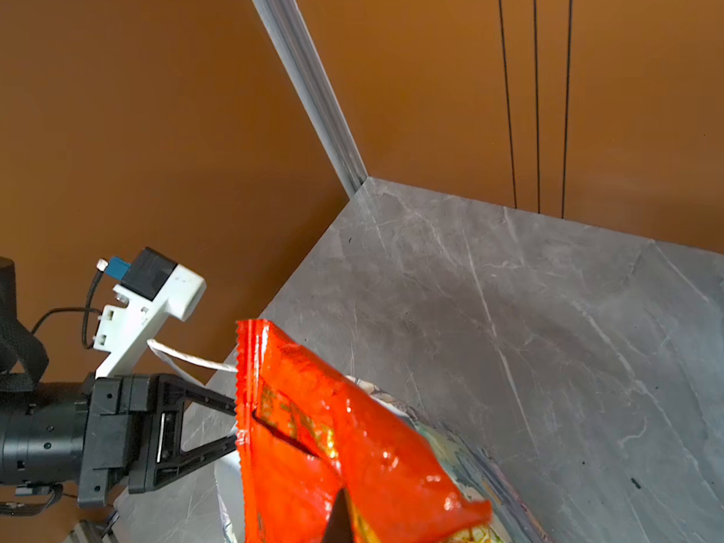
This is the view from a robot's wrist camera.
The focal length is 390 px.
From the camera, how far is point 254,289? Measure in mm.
733 mm

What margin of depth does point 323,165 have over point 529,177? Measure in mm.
193 mm

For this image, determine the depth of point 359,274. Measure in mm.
684 mm

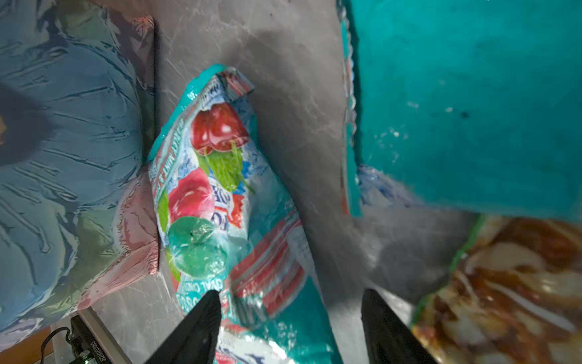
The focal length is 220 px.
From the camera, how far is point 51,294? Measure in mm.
125 mm

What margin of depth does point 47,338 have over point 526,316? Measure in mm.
329 mm

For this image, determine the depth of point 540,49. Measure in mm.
47 mm

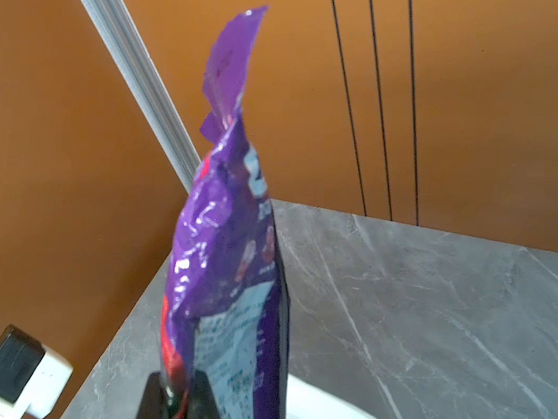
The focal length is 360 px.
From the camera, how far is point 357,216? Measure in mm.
667 mm

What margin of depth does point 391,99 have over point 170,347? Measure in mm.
403 mm

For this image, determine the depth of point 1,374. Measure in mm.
173 mm

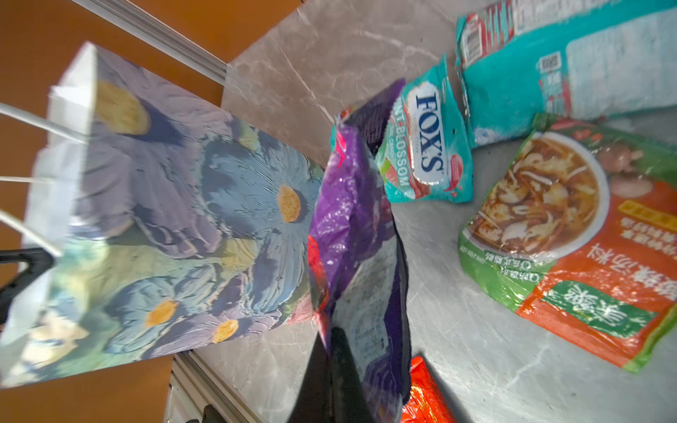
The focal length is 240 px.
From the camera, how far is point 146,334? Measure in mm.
153 mm

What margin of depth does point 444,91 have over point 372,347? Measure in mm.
145 mm

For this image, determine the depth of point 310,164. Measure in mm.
303 mm

